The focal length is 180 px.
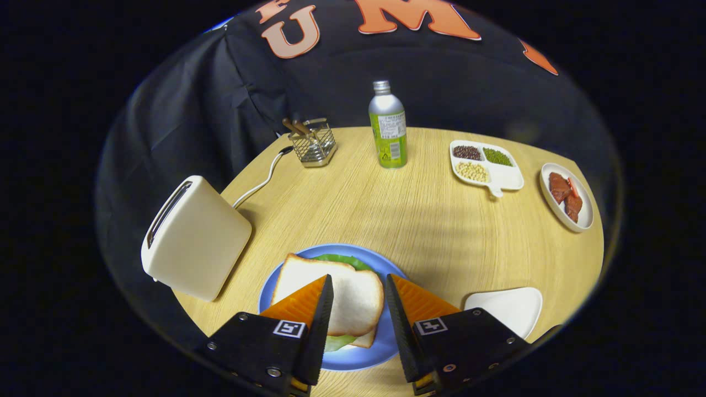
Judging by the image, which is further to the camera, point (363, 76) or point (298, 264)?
point (363, 76)

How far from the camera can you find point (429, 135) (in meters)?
0.431

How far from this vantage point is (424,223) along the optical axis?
10.35 inches

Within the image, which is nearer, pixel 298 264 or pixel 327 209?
pixel 298 264

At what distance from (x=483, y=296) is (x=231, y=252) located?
39.4cm

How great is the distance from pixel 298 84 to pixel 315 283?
0.857 m

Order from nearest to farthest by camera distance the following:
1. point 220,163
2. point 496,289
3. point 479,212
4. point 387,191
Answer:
point 496,289, point 479,212, point 387,191, point 220,163

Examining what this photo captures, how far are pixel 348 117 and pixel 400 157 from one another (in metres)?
0.462

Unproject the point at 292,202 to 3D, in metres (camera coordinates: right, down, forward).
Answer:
(-0.138, -0.007, 0.365)

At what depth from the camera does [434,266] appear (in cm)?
21.5

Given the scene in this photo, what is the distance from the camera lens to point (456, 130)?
471 millimetres

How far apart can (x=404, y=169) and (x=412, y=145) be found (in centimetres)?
11.0

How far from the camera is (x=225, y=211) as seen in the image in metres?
0.245

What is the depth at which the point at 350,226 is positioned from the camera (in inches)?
11.49

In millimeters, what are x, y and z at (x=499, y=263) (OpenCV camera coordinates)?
(200, 94, 183)

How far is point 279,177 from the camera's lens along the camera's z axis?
444 millimetres

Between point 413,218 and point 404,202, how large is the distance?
0.040m

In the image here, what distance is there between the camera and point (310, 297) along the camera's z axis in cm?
10.5

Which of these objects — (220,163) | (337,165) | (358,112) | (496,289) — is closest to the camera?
(496,289)

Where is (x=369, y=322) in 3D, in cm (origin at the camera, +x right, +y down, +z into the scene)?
(1.1, 12.3, 13.3)

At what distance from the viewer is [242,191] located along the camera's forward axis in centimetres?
44.6

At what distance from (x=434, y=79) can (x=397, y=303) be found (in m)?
0.590

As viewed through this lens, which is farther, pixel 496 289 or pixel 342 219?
pixel 342 219
